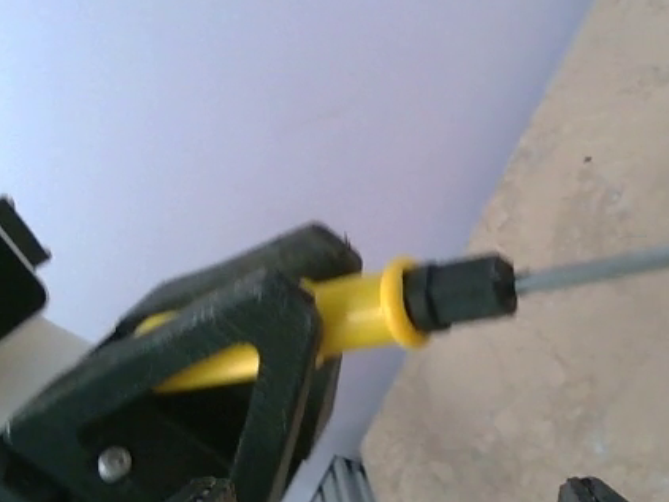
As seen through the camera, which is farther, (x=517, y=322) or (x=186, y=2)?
(x=186, y=2)

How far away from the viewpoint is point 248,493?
0.134 metres

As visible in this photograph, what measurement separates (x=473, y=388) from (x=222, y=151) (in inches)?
13.11

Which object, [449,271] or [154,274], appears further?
[154,274]

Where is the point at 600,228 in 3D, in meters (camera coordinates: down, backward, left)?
(-0.016, -0.415, -0.183)

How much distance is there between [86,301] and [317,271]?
0.556 metres

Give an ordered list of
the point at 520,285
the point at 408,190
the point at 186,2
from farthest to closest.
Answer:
the point at 408,190 > the point at 186,2 > the point at 520,285

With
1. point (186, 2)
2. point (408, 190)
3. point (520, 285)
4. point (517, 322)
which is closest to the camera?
point (520, 285)

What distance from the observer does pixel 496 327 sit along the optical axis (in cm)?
48.9

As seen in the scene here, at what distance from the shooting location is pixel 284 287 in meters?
0.118

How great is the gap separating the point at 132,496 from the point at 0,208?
0.093 meters

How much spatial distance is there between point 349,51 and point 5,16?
0.304m

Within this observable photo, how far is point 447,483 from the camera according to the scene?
45.3 centimetres

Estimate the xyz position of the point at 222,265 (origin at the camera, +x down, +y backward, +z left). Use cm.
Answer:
(0.4, -15.8, 2.7)

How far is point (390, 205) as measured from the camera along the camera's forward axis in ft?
2.144

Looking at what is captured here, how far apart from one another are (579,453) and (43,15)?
0.567 metres

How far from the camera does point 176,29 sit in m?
0.603

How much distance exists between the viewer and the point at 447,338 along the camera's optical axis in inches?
22.42

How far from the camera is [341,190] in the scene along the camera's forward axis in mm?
646

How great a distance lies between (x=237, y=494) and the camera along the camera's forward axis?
134 mm

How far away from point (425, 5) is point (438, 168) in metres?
0.160

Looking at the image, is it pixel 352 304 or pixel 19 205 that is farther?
pixel 19 205

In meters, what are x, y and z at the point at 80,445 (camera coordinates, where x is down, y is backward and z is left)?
(0.043, -0.140, 0.056)
